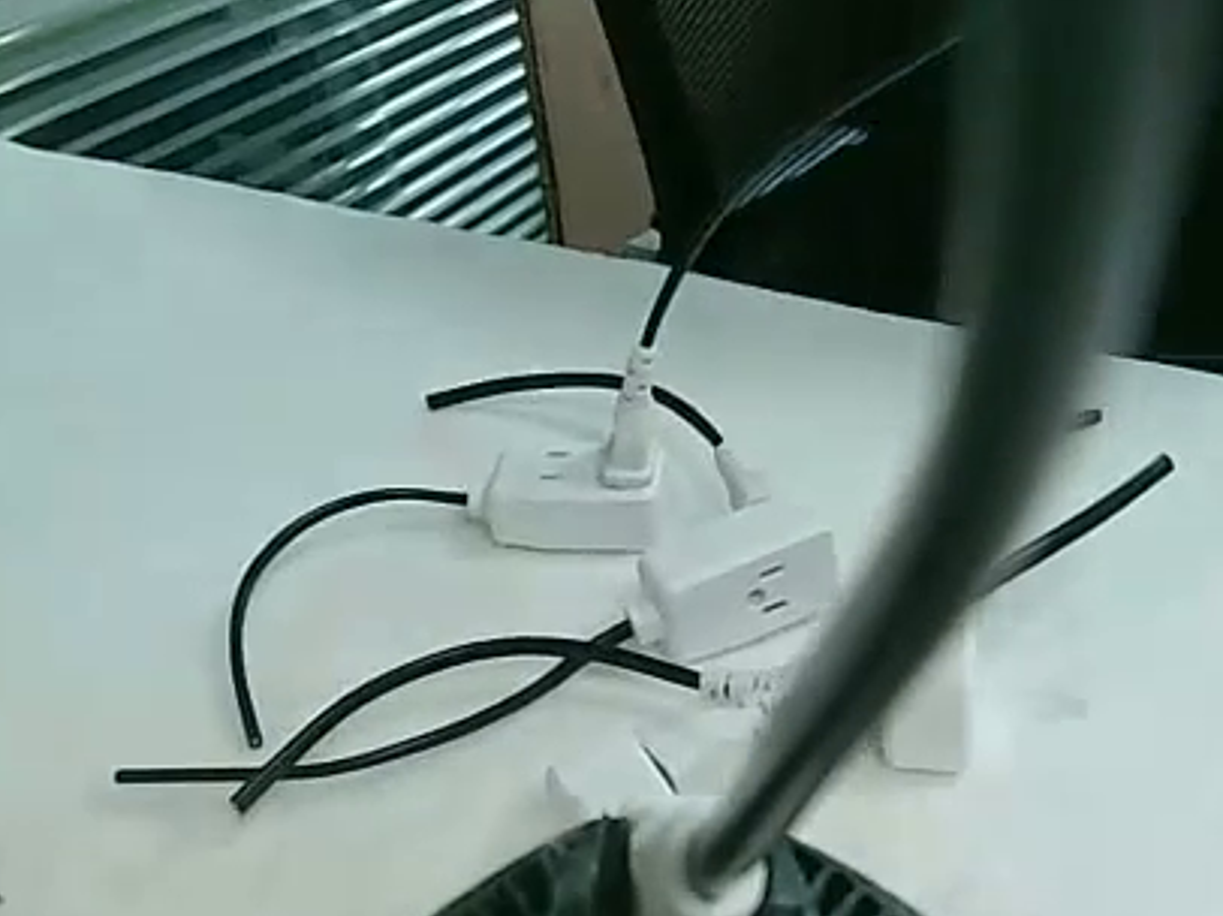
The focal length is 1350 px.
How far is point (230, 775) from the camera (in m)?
0.315
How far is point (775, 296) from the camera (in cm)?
50.1
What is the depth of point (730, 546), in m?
0.341
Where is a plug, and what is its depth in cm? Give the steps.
Pixel: (739, 577)
Opposite edges: (629, 615), (832, 547)
Span in pixels = sqrt((832 - 629)**2 + (615 - 547)**2) = 214 px
Physical span ~ 5.4 cm
Distance from the camera = focal length * physical span / span in pixels = 1350 * 5.4 / 214 = 34.1 cm
